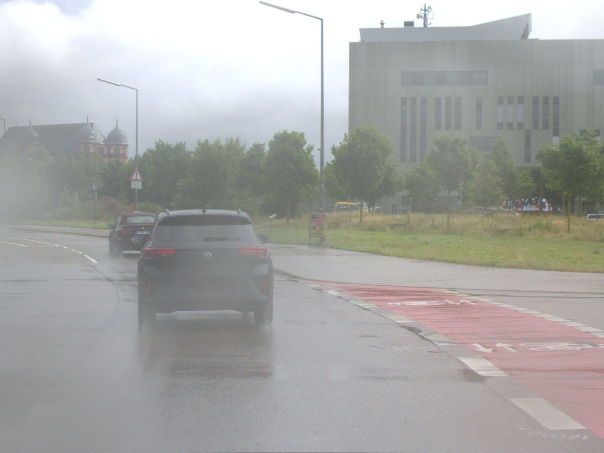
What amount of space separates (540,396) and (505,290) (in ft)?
45.8

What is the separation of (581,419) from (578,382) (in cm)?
208

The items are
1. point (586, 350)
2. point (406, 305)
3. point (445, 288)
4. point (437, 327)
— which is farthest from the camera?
point (445, 288)

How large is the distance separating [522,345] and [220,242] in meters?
3.93

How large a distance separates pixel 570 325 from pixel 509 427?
8.11m

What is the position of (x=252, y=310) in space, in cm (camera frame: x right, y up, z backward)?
(-62, -104, -1607)

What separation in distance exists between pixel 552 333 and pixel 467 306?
4.55 metres

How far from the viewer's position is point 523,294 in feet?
76.8

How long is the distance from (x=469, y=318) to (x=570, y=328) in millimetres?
1987

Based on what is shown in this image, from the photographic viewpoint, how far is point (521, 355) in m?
13.7

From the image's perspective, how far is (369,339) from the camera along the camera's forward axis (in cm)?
1564

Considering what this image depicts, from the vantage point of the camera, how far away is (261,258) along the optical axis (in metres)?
16.0

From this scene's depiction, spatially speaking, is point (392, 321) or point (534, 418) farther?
point (392, 321)

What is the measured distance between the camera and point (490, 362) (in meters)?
12.9

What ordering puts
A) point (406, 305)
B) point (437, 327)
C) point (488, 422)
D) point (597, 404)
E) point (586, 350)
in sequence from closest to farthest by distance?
point (488, 422)
point (597, 404)
point (586, 350)
point (437, 327)
point (406, 305)

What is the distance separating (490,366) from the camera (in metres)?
12.6

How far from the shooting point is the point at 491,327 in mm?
16134

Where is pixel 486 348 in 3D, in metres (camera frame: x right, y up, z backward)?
(2.03, -1.34, -14.30)

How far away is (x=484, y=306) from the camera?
20505 mm

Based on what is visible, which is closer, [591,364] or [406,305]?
[591,364]

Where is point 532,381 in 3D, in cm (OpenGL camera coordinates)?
(205, -137, -1152)

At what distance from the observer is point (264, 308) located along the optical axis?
1605cm

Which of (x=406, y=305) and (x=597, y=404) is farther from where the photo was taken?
(x=406, y=305)
